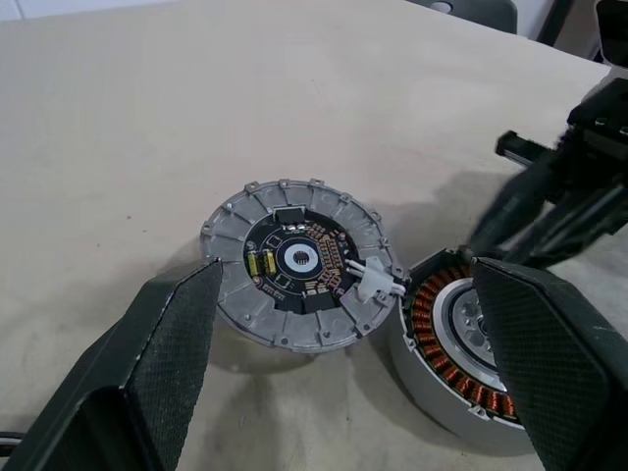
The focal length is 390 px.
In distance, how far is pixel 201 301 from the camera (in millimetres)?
88

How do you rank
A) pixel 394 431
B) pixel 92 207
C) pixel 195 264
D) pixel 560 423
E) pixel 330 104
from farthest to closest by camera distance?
pixel 330 104 → pixel 92 207 → pixel 394 431 → pixel 195 264 → pixel 560 423

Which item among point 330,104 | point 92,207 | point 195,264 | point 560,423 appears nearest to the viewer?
point 560,423

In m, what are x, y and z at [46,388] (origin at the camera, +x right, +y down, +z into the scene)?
(-0.102, 0.057, 0.146)

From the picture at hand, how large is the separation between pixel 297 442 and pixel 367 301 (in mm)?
57

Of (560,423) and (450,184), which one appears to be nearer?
(560,423)

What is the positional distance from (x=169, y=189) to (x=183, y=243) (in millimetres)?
45

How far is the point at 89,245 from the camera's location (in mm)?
196

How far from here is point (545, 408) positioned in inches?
2.75

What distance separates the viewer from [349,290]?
0.16 m

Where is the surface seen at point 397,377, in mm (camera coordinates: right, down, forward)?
(35, 58, 162)

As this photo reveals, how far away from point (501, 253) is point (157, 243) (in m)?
0.17

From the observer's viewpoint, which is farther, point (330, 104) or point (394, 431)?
point (330, 104)

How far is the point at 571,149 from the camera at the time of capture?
0.17 m

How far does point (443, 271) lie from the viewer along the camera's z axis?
6.99 inches

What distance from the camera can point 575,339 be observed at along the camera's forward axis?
0.06 meters

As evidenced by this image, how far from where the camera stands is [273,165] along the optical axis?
25.6 centimetres

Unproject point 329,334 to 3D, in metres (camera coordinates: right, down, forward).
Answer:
(0.005, 0.035, 0.142)

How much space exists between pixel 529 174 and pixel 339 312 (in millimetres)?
110

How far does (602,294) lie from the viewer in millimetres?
191

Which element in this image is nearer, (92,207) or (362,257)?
(362,257)

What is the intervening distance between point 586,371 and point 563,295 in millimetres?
16

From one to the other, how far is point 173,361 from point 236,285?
0.253ft
